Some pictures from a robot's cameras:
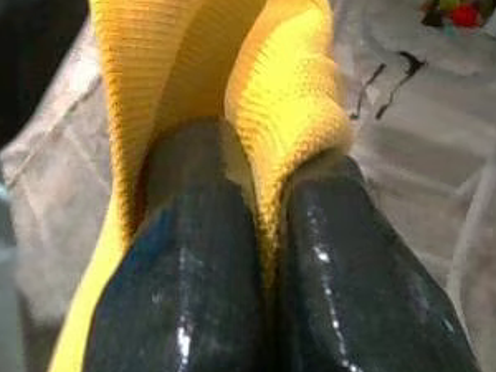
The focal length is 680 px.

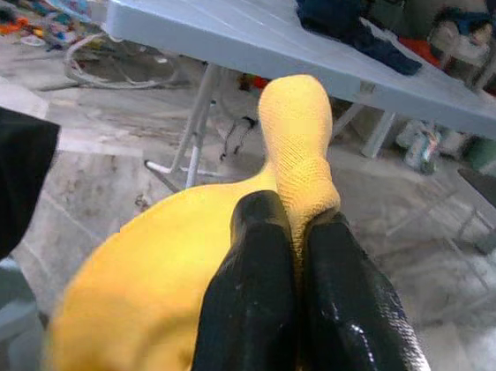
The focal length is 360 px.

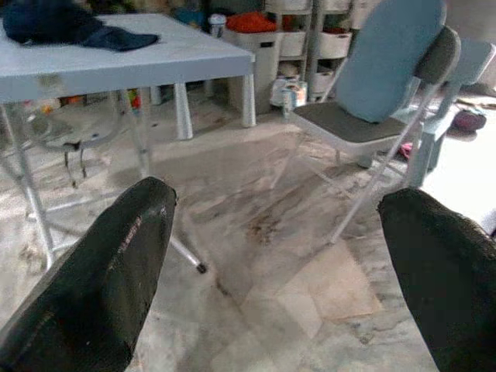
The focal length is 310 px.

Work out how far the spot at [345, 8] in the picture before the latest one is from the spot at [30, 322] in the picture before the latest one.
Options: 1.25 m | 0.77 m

0.77 m

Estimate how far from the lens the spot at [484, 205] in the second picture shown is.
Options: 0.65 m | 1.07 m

1.07 m

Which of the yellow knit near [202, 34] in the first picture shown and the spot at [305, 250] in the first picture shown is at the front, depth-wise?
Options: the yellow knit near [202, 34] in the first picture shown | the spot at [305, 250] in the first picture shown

the spot at [305, 250] in the first picture shown

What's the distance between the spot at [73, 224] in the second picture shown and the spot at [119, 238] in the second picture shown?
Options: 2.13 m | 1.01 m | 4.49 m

1.01 m

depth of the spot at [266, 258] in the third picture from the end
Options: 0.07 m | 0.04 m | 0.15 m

0.07 m

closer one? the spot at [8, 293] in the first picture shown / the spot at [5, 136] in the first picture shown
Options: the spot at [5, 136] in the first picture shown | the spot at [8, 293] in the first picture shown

the spot at [5, 136] in the first picture shown

